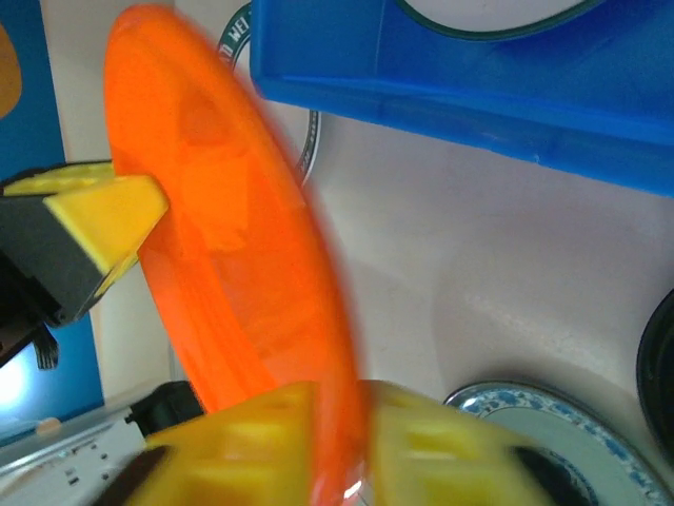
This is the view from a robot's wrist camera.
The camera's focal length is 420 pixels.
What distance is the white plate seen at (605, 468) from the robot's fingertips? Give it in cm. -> 21.8
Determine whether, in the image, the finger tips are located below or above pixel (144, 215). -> below
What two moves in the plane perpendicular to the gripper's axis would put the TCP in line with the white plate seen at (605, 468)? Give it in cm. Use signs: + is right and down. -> (14.8, 13.7)
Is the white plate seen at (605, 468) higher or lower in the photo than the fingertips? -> lower
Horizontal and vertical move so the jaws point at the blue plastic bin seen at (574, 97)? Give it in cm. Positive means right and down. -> (11.5, -5.0)
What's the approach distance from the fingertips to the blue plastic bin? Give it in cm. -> 14.6
